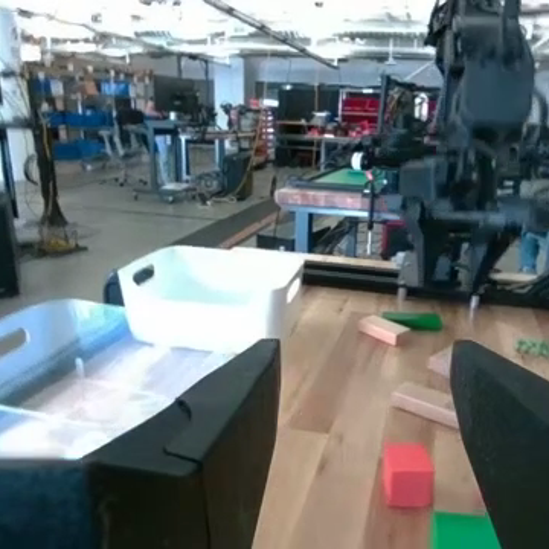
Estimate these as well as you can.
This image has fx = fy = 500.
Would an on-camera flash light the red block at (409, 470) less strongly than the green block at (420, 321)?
No
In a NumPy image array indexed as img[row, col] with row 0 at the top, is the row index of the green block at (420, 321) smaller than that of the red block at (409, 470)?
Yes
